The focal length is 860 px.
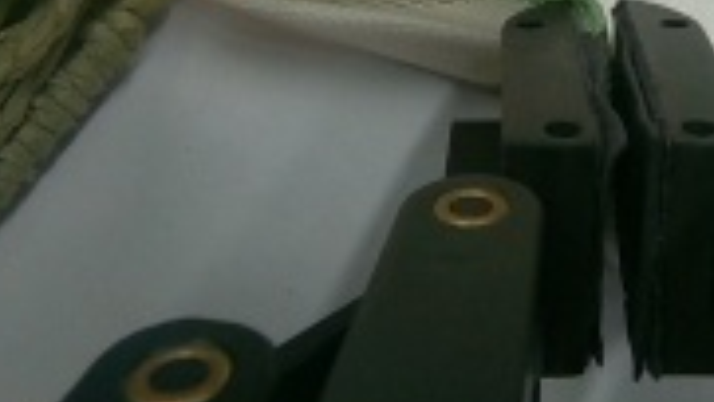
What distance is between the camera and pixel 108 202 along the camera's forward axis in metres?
0.113

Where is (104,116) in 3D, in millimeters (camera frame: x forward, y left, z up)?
(116, 31, 11)

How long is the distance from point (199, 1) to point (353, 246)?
0.037m

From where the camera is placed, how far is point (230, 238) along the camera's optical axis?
0.110 meters

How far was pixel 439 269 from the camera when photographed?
0.067 meters

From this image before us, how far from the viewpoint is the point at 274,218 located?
0.109m

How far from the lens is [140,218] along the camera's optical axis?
0.112 metres

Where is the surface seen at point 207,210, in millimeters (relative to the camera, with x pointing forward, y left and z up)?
(111, 18, -1)

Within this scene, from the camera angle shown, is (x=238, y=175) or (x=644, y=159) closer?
(x=644, y=159)

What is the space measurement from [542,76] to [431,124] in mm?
20

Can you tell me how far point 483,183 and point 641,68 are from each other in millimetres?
23

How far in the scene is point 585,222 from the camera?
78 millimetres

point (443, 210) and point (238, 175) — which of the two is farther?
point (238, 175)

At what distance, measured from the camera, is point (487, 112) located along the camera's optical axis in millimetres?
100

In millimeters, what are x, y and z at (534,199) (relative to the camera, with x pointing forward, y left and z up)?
(73, -15, 0)

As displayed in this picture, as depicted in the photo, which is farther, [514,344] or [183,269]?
[183,269]

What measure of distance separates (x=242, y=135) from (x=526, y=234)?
0.053m

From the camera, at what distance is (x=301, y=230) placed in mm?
108

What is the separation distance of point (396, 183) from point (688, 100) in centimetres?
4.1

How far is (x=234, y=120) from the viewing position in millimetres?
114
